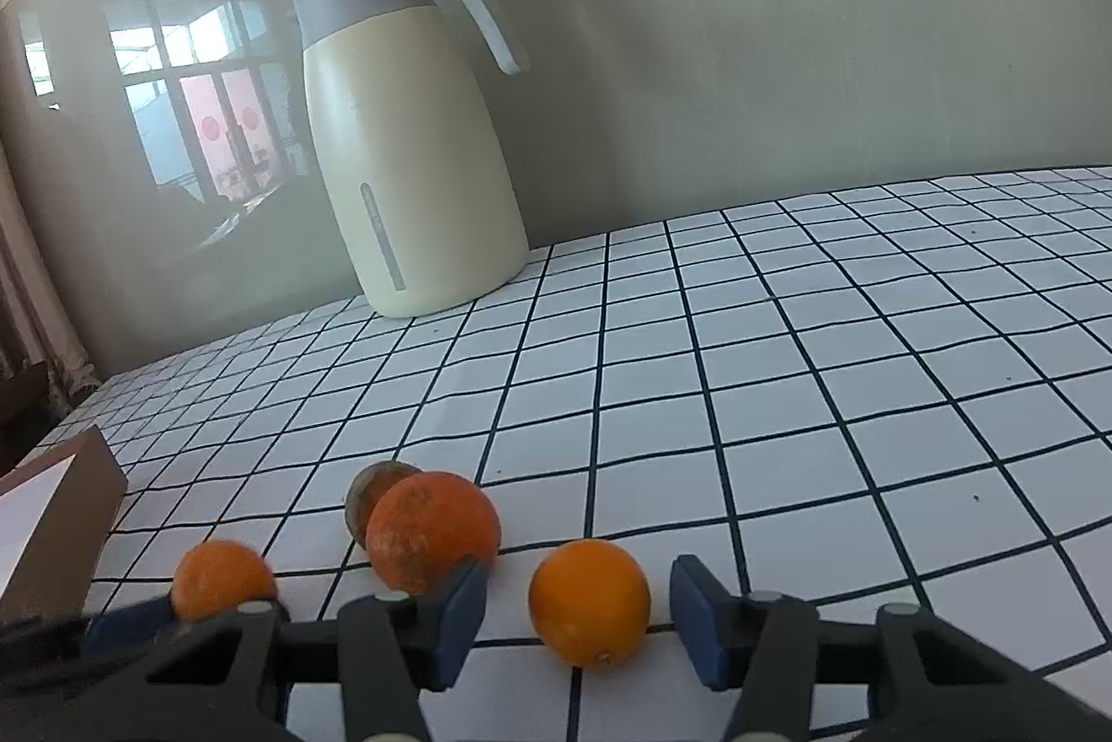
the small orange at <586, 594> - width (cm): 2.8
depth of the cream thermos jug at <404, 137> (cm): 37.4
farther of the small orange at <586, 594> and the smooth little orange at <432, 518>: smooth little orange
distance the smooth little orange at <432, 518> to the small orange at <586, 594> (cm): 6.5
